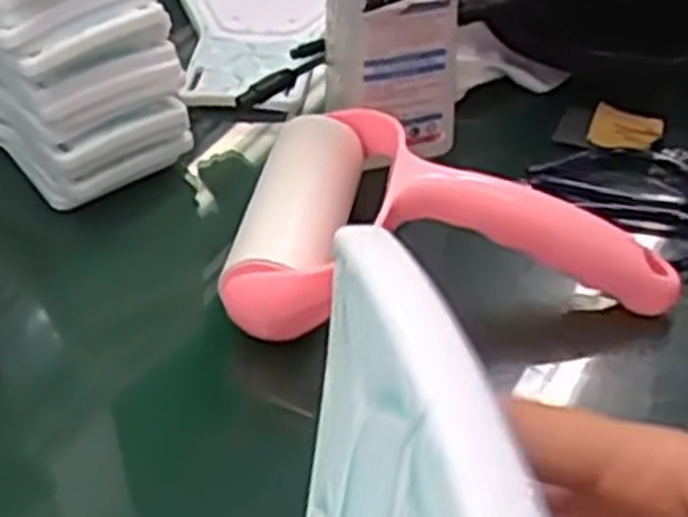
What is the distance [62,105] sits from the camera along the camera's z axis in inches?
16.59

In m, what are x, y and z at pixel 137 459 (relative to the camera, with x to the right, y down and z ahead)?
(-0.226, 0.218, 1.075)

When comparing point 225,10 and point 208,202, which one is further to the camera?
point 225,10

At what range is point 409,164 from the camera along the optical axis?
1.332 feet

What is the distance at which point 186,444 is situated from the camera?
3.518 ft

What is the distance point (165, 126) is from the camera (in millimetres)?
461

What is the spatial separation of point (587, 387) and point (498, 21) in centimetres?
19.9

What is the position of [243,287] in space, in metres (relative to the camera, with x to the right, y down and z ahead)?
(-0.040, 0.011, 0.387)

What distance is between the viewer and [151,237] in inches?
20.66

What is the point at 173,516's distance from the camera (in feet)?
3.65

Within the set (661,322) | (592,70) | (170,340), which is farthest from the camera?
(170,340)

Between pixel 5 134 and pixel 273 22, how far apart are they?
0.18m

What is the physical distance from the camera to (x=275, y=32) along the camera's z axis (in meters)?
0.57

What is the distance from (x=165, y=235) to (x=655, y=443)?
0.34 metres

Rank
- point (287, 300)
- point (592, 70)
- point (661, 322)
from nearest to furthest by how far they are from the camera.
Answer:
point (287, 300)
point (661, 322)
point (592, 70)

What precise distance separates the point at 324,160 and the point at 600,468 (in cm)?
26.3

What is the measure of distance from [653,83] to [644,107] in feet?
0.05

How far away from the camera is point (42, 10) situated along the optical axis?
0.39m

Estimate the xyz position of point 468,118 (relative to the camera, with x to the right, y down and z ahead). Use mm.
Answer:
(67, -77, 545)

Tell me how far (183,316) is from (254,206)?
3.79 inches

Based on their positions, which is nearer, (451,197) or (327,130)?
(451,197)

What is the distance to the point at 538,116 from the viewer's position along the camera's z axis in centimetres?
54.3
